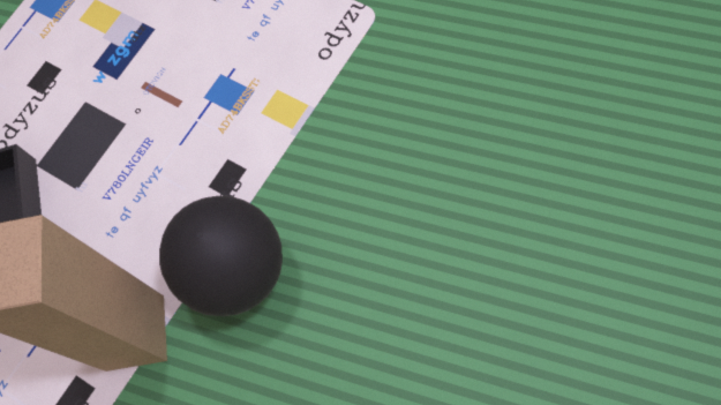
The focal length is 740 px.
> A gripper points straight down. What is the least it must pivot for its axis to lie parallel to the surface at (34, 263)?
87 degrees
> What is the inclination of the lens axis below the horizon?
65 degrees
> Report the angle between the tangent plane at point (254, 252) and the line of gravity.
39 degrees
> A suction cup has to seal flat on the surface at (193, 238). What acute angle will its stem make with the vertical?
8 degrees
